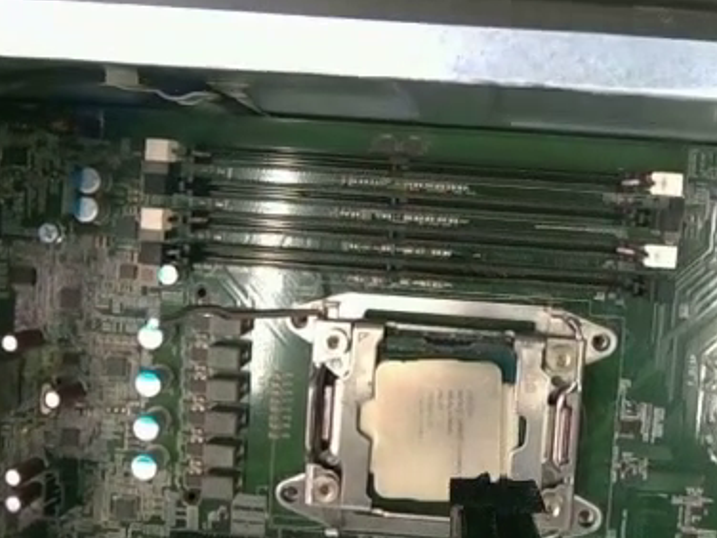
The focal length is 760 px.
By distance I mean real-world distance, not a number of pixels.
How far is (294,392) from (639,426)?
0.364 ft

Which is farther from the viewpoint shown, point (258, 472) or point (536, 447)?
point (258, 472)

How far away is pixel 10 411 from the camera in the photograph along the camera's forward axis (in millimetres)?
264

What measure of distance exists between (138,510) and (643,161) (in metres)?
0.20

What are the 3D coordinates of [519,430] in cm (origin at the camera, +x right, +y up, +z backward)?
(5.0, -5.0, -23.3)

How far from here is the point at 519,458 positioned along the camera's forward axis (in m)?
0.23

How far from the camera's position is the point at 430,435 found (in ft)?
0.77

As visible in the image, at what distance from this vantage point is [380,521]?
248mm

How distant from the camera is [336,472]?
24.5 cm

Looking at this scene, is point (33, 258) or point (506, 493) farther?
point (33, 258)

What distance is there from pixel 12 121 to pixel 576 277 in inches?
7.45

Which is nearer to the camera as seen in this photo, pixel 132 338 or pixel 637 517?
pixel 637 517

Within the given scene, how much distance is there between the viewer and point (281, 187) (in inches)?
9.56

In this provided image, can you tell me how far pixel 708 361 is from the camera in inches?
8.98

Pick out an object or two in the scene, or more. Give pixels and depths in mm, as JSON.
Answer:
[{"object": "cpu", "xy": [447, 413], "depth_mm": 234}]

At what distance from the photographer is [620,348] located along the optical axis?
232mm

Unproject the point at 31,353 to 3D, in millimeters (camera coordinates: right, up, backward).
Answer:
(-106, -27, -263)

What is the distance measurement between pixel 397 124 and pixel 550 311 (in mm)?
76
